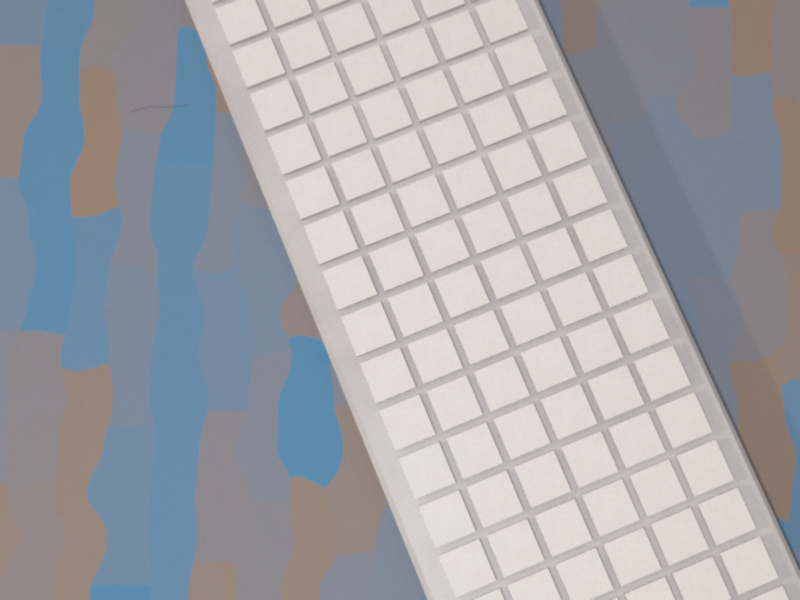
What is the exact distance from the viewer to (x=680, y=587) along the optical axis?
459 millimetres

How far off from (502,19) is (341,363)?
15.0 cm

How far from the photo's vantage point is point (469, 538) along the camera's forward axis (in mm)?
465

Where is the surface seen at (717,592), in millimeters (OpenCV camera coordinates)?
(115, 106, 459)

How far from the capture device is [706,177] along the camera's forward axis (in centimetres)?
50.5

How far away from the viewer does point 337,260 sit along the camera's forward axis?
484 mm

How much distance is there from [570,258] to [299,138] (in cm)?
11.4

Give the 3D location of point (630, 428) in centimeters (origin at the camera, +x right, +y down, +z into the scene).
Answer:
(8.5, 4.8, 46.9)

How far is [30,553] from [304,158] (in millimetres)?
181

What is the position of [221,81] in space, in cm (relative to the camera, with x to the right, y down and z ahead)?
(-7.0, -8.6, 49.7)

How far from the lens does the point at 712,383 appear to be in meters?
0.477

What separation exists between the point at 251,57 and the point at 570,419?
0.610ft

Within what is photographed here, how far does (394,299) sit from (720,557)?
0.152 meters

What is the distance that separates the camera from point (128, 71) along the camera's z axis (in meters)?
0.512

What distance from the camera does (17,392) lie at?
1.600 ft

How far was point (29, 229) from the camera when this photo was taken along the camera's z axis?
0.500 meters

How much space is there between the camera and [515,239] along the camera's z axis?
0.484 m

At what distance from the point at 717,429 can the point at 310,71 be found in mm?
207
